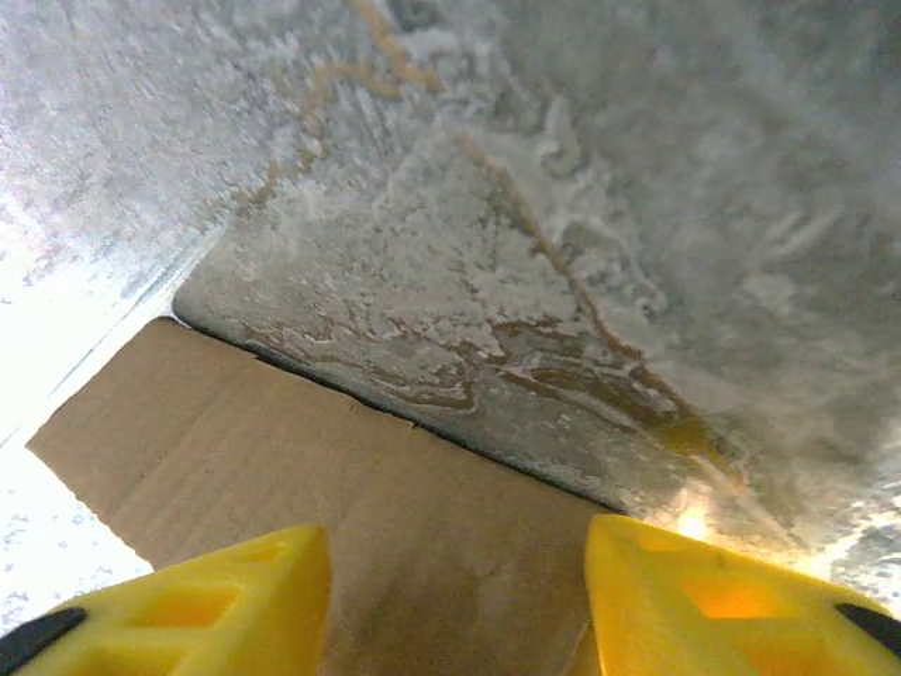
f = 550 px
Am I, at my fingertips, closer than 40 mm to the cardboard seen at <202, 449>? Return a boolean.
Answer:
false
